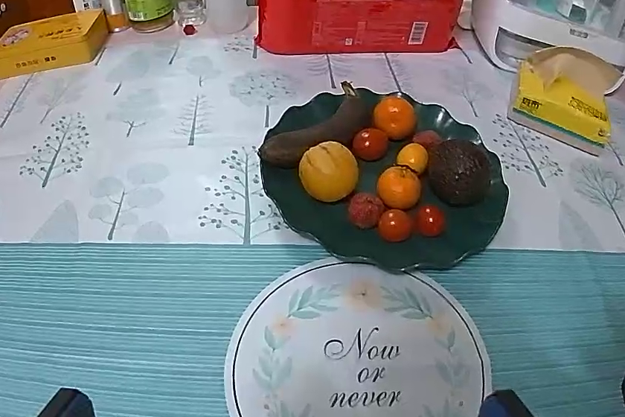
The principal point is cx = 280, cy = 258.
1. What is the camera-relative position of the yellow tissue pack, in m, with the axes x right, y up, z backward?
(0.337, 0.185, -0.451)
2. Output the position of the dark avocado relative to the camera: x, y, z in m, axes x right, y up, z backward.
(0.154, 0.080, -0.372)
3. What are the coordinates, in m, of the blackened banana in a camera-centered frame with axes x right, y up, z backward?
(0.038, 0.129, -0.422)
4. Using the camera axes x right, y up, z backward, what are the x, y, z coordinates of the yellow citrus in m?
(0.040, 0.077, -0.377)
